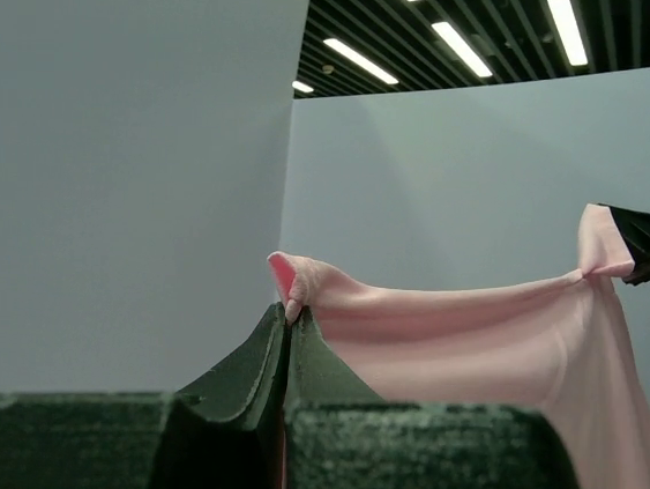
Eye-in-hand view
From the look of it, the spot at pixel (313, 204) is 1.18 m from the camera.
Of the spot at pixel (255, 118) and the spot at pixel (126, 247), the one sitting further away is the spot at pixel (255, 118).
The spot at pixel (508, 169) lies at roughly 0.97 m from the camera.
Of the spot at pixel (264, 0) and the spot at pixel (393, 49), the camera is closer to the spot at pixel (264, 0).
Going straight from the spot at pixel (126, 247) to the spot at pixel (255, 118) covers 0.43 m.
A string stretched from the spot at pixel (508, 169) to the spot at pixel (393, 49) would measure 2.93 m.
